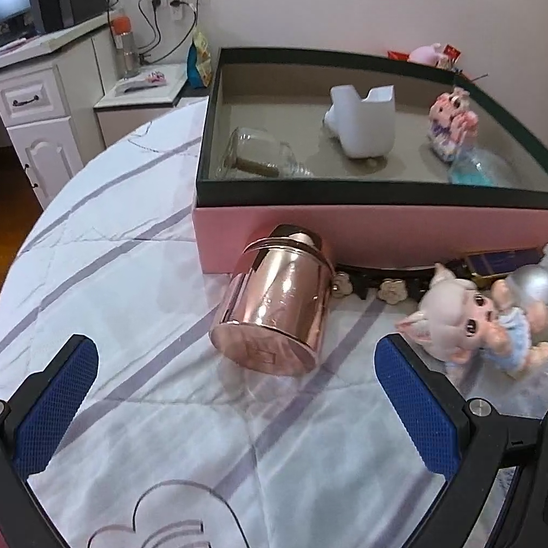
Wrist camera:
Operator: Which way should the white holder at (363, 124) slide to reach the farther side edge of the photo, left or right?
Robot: left
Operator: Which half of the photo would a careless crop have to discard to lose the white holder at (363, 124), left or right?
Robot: right
